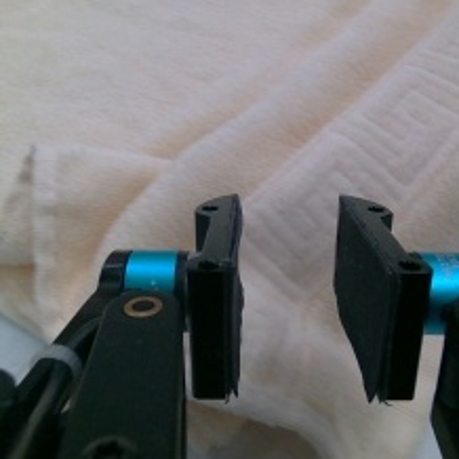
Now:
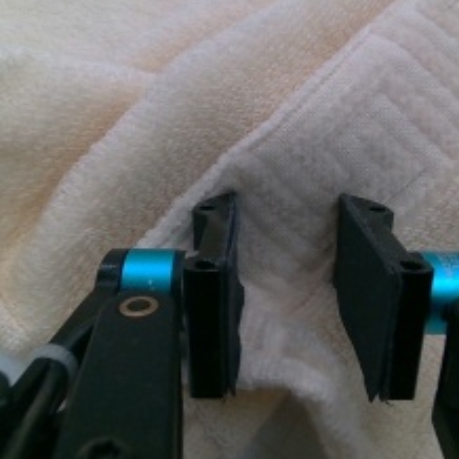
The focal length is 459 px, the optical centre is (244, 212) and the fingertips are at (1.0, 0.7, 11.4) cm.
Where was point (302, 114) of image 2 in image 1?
[280, 183]
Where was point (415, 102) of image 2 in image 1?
[361, 176]
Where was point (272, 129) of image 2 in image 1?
[261, 192]
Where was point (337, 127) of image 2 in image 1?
[306, 191]
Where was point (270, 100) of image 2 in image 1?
[257, 173]
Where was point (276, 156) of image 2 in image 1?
[265, 211]
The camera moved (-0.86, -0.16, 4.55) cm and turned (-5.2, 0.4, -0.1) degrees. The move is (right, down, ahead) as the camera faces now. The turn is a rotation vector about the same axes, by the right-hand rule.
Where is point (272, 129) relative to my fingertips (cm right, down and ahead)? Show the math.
Match in image 1: (261, 192)
Lens distortion: small
With the camera's turn undone = (261, 192) rotated by (5.2, -0.4, 0.1) degrees = (258, 150)
Disparity in y = 150 − 129 = 21 px
Pixels from centre = 150 − 212 = -62 px
Depth = (focal length × move down − pixels from centre × move ahead) / disparity = (459 × (-0.16) − (-62) × 4.55) / 21 = (-73.44 − (-282.1)) / 21 = 208.66 / 21 = 9.9 cm
Right of the camera = (x − centre x) × depth / focal length = (272 − 244) × 9.9 / 459 = 0.6 cm
Down from the camera = (y − centre y) × depth / focal length = (129 − 212) × 9.9 / 459 = -1.8 cm
Offset = (right, down, depth) − fingertips = (0.6, -1.8, 9.9) − (1.0, 0.7, 11.4) = (-0.4, -2.5, -1.5) cm
Would the fingertips close on that exact spot? no
